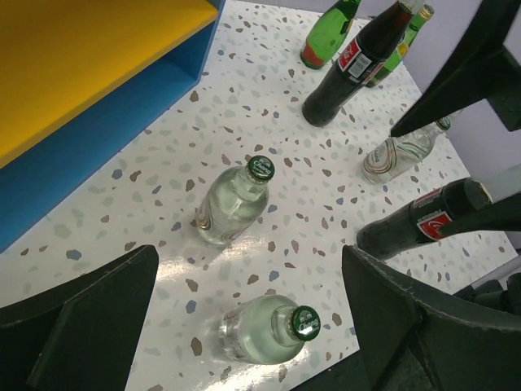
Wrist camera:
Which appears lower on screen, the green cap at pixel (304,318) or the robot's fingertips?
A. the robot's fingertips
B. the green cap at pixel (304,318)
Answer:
B
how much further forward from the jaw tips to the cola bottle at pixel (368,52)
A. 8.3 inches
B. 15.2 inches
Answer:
B
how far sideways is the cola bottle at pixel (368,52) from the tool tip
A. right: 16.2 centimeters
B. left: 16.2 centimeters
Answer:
A
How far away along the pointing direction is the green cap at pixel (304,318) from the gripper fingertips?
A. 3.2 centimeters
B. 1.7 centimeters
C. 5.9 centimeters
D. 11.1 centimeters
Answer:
B
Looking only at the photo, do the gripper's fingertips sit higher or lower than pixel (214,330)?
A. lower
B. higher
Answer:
B
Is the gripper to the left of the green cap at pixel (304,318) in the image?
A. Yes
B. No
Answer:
A
